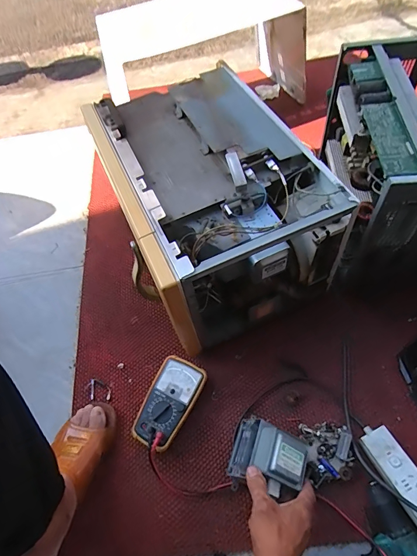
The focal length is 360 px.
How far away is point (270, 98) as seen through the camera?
118.6 centimetres

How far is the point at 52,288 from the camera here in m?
0.879

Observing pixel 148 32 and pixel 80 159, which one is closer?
pixel 148 32

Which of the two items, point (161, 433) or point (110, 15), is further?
point (110, 15)

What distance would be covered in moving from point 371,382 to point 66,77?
5.117 feet

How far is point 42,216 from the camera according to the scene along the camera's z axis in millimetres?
1010

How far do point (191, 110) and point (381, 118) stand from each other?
345 millimetres

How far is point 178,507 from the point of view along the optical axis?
61.8 centimetres

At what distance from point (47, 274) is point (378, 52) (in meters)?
0.883

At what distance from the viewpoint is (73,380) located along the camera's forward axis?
76.1 cm

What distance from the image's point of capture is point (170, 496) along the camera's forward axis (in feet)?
2.055

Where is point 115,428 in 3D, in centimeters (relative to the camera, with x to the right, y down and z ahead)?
(-17.7, 28.7, 68.2)

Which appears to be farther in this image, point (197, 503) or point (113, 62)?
point (113, 62)

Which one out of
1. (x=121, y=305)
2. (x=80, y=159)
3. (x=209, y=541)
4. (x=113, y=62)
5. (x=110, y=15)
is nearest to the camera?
(x=209, y=541)

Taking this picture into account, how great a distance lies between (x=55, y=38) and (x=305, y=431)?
1873 mm

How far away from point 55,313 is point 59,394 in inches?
7.48

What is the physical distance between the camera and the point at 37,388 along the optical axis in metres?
0.752

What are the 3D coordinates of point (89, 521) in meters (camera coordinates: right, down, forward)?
(-0.206, 0.422, 0.620)

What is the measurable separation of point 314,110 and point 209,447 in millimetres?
994

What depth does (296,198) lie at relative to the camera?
617 millimetres

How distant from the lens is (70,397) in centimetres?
75.1

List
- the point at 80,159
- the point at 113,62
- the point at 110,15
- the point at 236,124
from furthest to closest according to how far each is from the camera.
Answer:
1. the point at 80,159
2. the point at 113,62
3. the point at 110,15
4. the point at 236,124

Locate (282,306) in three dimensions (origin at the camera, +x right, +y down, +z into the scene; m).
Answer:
(0.158, 0.060, 0.761)
